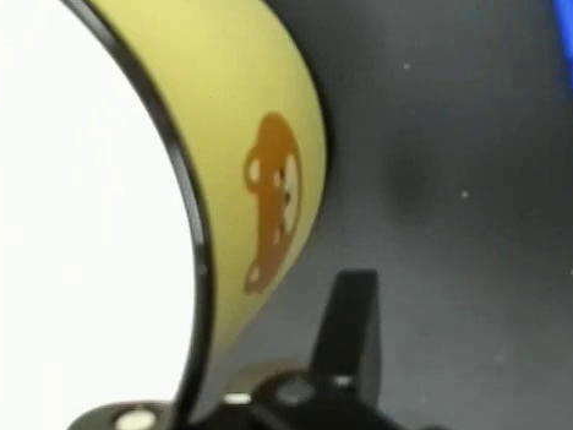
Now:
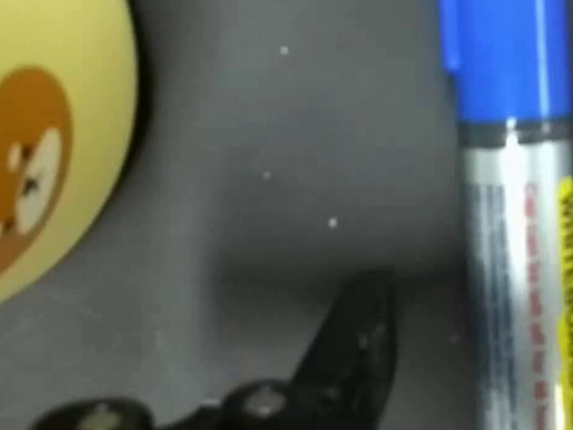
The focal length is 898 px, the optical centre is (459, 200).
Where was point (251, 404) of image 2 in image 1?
on the gripper
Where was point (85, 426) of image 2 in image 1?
on the gripper
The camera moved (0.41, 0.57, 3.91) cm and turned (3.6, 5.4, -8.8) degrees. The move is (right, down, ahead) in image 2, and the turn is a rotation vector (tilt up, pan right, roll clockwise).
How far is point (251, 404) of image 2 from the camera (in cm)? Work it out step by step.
In image 1: it moves with the camera, so can't triangulate
Depth by eye ≈ 11.3 cm
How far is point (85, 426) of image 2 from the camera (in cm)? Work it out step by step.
In image 1: it moves with the camera, so can't triangulate
Depth by eye ≈ 10.5 cm
